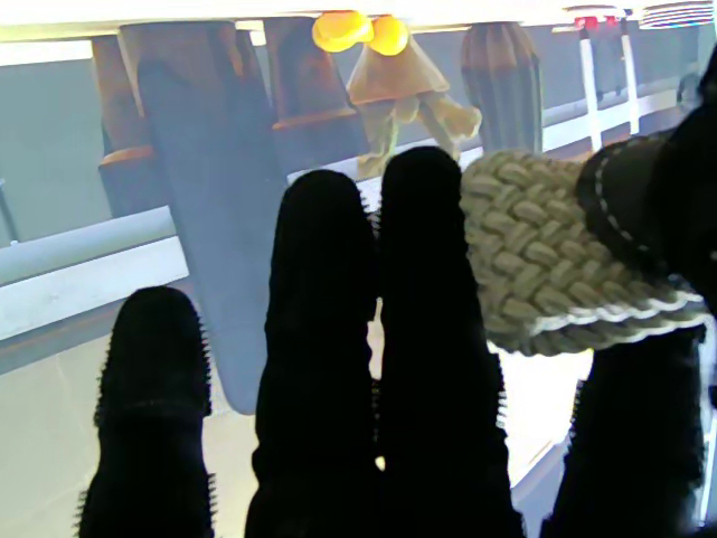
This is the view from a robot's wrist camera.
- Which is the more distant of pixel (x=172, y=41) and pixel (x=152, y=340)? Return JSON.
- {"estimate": "pixel (x=172, y=41)"}
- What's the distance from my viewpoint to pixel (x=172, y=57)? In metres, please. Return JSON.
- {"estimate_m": 0.378}
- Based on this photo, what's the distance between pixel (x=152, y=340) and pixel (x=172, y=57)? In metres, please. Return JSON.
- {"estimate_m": 0.299}
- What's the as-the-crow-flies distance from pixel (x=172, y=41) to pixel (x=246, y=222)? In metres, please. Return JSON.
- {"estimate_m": 0.118}
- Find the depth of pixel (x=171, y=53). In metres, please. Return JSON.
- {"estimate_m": 0.378}
